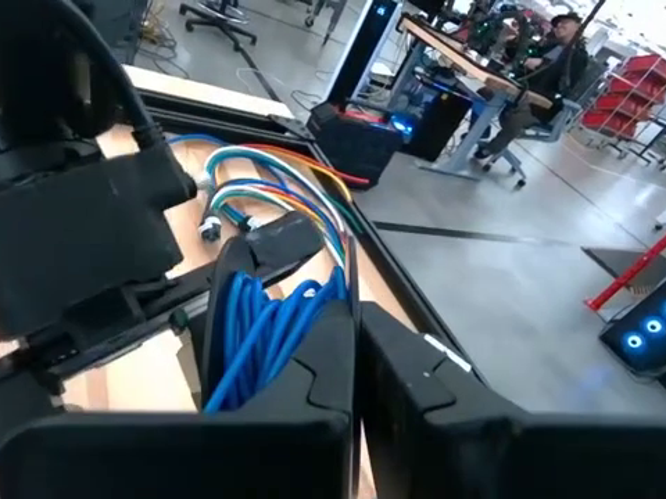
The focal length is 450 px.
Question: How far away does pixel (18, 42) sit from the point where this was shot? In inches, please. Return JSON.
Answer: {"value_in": 4.8}

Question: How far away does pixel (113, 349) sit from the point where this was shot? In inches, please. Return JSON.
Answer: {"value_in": 6.2}

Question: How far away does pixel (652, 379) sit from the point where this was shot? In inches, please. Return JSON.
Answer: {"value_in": 91.3}

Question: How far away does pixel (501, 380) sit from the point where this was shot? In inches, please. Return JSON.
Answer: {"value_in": 70.4}

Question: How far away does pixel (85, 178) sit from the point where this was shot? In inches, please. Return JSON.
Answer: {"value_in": 5.0}

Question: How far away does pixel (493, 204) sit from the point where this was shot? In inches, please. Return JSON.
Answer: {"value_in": 128.0}

